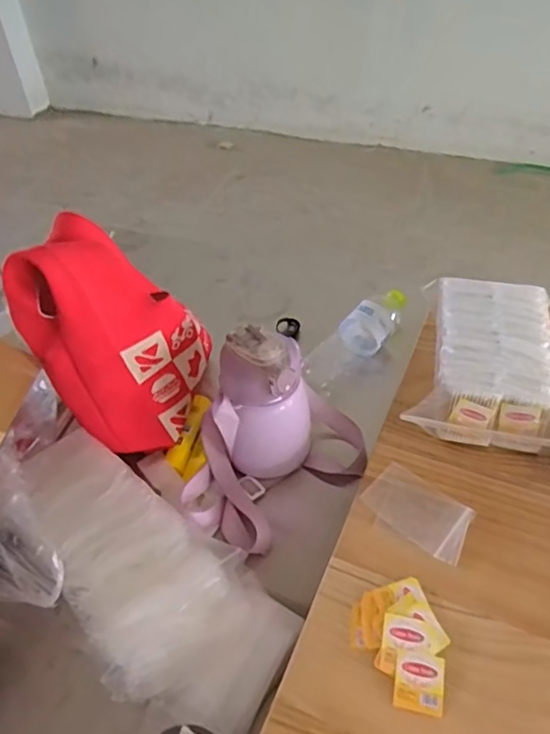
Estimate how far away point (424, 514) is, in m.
0.558
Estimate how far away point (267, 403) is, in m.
0.566
